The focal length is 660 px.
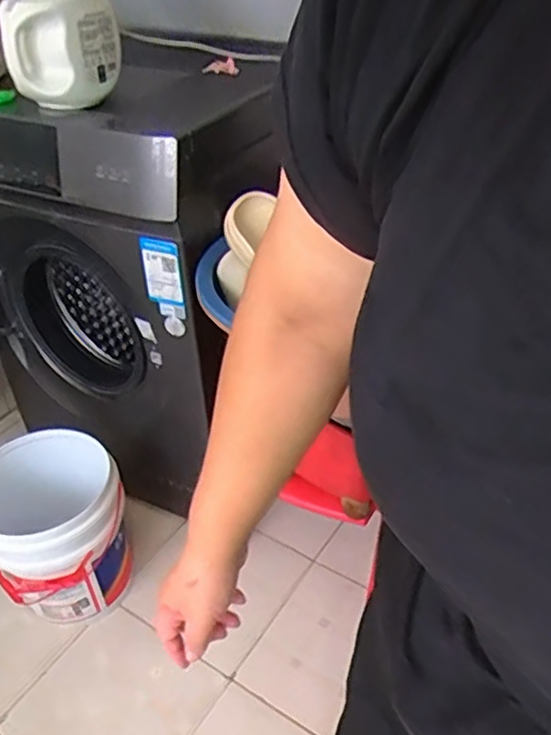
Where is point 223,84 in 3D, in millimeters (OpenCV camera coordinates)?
(-92, -500, 1188)

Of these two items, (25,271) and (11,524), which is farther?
(25,271)

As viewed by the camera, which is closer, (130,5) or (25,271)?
(130,5)

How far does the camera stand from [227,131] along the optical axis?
1021mm

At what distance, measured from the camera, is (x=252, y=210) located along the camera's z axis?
2.840 feet

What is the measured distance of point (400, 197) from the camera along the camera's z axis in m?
0.241

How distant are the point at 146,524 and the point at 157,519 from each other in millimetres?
25

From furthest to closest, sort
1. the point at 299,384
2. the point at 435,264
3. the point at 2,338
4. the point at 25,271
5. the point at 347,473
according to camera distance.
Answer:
1. the point at 2,338
2. the point at 25,271
3. the point at 347,473
4. the point at 299,384
5. the point at 435,264

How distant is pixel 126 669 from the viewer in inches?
47.33

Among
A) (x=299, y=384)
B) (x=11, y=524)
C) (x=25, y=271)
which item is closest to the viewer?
(x=299, y=384)

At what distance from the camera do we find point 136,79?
3.697 ft

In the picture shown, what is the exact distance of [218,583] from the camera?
50.7cm

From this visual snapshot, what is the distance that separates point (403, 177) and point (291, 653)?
1.141 metres

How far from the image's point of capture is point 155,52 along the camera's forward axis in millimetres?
1158

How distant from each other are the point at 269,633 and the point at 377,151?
1153mm

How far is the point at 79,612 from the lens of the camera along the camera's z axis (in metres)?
1.231

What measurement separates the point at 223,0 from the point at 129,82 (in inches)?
12.20

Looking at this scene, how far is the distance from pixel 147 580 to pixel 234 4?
1.162m

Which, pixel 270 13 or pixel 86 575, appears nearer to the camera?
pixel 86 575

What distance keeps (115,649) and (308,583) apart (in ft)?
1.314

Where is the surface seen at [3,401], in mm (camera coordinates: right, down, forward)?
(-724, 90, 1725)

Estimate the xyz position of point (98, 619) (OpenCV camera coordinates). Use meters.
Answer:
(-0.351, 0.498, 1.265)

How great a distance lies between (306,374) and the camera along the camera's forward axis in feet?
1.452
